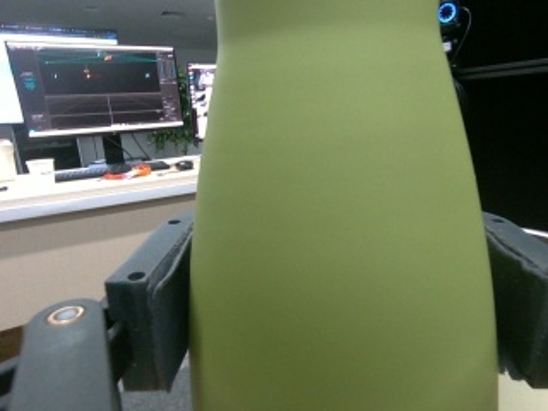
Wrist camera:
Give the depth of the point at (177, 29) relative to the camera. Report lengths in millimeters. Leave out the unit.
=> 4693
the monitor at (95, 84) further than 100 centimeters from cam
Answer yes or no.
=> Yes.
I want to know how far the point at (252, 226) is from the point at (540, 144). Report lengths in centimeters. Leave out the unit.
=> 126.6
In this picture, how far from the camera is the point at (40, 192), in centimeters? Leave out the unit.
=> 125.6
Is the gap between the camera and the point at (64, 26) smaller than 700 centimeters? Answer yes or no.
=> Yes.
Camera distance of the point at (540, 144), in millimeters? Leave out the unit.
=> 1034
